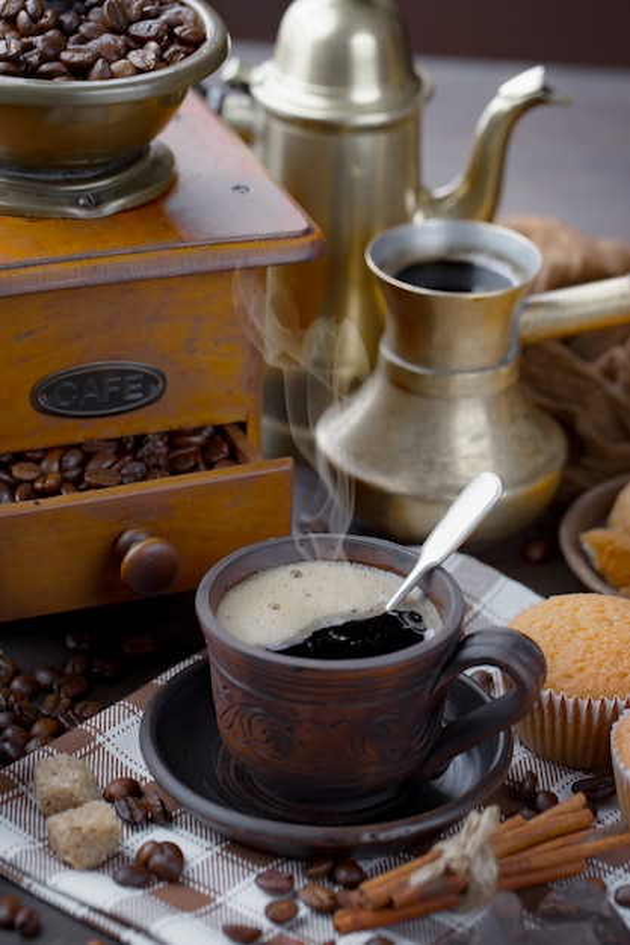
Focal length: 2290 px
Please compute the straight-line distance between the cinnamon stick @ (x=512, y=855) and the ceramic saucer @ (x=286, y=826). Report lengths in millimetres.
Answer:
~75 millimetres
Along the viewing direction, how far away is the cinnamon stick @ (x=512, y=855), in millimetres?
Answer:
~746 millimetres
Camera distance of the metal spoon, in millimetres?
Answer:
~781 millimetres
